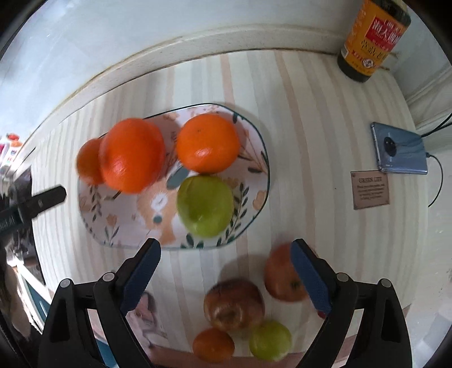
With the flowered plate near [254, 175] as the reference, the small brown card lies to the right in the picture.
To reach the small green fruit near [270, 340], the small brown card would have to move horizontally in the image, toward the left.
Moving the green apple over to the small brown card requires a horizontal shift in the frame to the right.
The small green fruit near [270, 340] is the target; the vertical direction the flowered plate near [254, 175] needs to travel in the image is down.
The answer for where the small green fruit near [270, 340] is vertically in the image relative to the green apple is down.
